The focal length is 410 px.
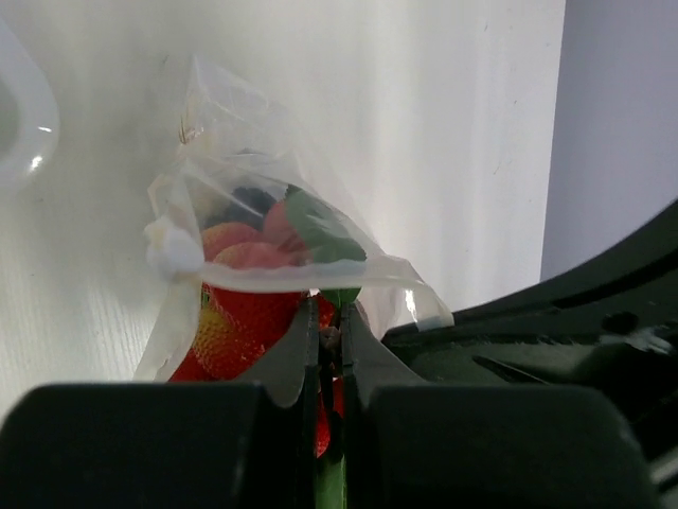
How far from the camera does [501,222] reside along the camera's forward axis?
0.63m

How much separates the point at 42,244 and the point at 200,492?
0.995 feet

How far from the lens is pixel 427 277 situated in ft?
1.75

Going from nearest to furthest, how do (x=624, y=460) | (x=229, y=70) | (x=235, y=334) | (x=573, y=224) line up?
(x=624, y=460) → (x=235, y=334) → (x=229, y=70) → (x=573, y=224)

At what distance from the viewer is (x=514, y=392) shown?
3.4 cm

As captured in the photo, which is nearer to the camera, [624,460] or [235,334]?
[624,460]

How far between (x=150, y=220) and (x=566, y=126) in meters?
0.73

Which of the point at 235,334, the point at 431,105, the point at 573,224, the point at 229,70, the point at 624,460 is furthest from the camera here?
the point at 573,224

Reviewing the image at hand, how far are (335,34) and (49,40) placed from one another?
0.758ft

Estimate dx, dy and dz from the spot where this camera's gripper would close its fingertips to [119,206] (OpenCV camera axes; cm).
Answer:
(-15.6, -5.6, 14.4)

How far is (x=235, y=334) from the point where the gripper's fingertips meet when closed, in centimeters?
4.3

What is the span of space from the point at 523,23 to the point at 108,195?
1.935 feet

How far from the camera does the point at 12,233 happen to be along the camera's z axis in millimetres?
257

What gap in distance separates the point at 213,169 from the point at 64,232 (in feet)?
0.37

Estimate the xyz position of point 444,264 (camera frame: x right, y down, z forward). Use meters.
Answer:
(0.139, 0.008, 0.553)

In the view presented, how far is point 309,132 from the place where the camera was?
0.38m

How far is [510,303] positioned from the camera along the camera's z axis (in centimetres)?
14.8

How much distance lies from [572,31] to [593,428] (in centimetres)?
87.7

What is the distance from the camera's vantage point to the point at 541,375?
14.6cm

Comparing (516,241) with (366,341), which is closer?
(366,341)

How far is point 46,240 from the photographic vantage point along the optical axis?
26.8 cm

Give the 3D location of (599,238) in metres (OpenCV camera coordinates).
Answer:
(0.466, -0.037, 0.738)

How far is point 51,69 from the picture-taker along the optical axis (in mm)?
256

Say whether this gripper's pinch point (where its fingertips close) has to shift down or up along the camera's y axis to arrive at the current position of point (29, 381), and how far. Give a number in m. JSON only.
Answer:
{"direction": "down", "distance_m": 0.064}

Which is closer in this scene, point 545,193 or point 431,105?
point 431,105

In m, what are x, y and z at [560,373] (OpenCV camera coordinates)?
(0.077, 0.040, 0.143)

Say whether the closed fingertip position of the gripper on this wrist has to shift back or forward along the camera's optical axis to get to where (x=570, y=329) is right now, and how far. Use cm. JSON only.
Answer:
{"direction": "back", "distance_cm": 1.9}
